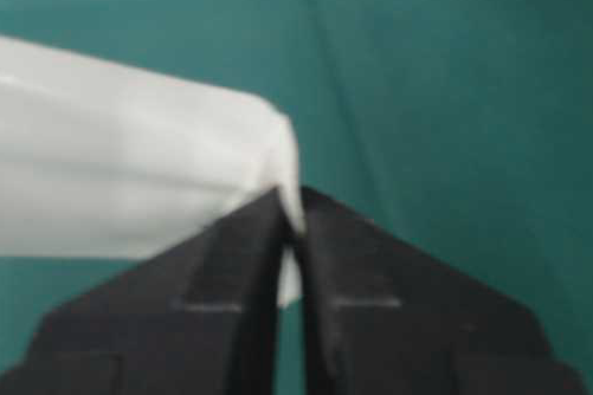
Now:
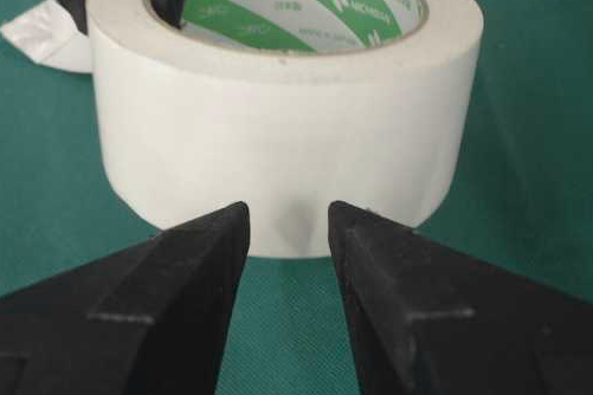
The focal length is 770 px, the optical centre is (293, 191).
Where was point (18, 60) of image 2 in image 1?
out of view
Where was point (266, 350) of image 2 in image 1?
out of view
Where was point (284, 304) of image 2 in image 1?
out of view
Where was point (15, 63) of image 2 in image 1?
out of view
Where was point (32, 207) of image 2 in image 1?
out of view
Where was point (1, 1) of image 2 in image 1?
out of view
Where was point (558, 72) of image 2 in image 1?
[435, 172]
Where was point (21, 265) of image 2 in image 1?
out of view
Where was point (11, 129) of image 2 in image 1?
out of view
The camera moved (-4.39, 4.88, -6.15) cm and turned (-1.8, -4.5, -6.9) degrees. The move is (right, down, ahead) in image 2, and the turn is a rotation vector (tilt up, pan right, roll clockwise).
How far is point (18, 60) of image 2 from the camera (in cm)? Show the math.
Same point in image 1: out of view, so can't triangulate
Estimated depth ≈ 38.0 cm
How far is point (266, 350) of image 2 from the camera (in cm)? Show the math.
Same point in image 1: out of view, so can't triangulate
Estimated depth ≈ 28.2 cm
